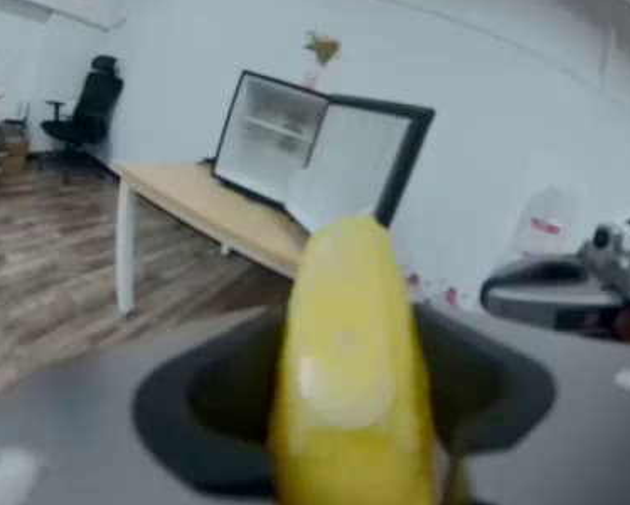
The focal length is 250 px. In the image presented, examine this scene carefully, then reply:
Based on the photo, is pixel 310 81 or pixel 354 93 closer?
pixel 310 81

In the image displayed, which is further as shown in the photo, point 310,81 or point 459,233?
point 459,233

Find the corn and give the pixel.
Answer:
(352, 394)

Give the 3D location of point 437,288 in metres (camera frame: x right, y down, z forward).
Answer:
(0.790, 0.266, 1.595)

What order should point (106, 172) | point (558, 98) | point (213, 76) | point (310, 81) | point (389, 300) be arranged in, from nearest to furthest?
point (389, 300), point (310, 81), point (558, 98), point (213, 76), point (106, 172)

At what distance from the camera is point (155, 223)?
193.7 centimetres

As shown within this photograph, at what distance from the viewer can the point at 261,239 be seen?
2.444 ft

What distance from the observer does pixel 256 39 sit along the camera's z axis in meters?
1.40

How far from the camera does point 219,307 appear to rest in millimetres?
1498

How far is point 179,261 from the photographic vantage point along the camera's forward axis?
5.539 feet

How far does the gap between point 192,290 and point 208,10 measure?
2144 mm

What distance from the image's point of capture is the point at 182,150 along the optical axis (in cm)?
188.1

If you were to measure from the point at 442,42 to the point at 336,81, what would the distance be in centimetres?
73.4

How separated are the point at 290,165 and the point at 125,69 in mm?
2358

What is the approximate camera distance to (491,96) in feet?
3.64

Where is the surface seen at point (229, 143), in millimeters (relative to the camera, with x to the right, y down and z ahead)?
(-361, -431, 962)

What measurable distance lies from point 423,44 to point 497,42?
1.626ft

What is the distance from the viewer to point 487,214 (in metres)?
1.36
